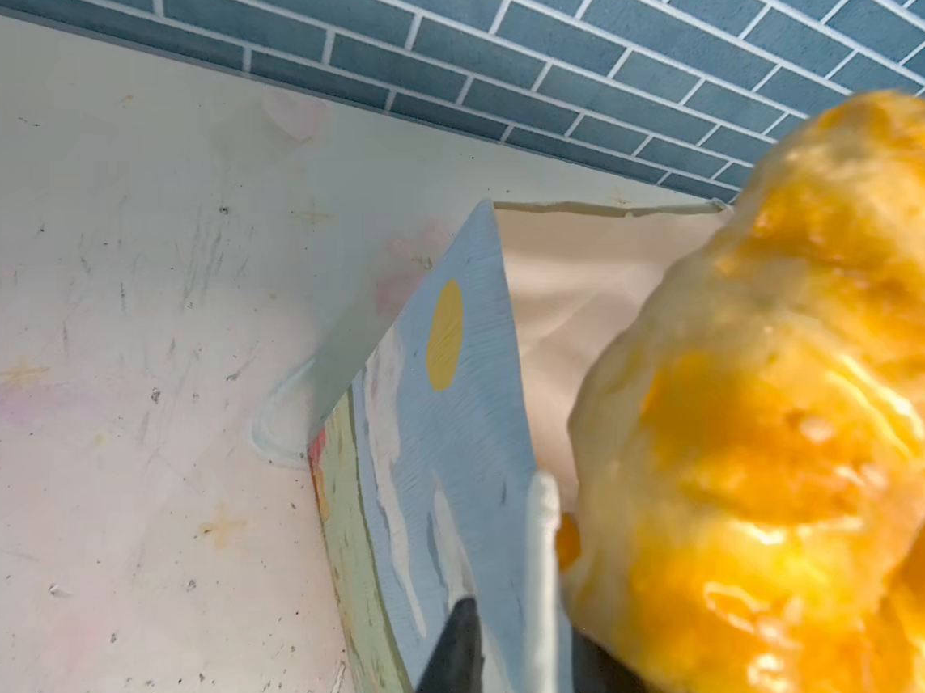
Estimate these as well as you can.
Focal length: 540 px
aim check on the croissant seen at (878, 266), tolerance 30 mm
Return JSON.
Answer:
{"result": false}
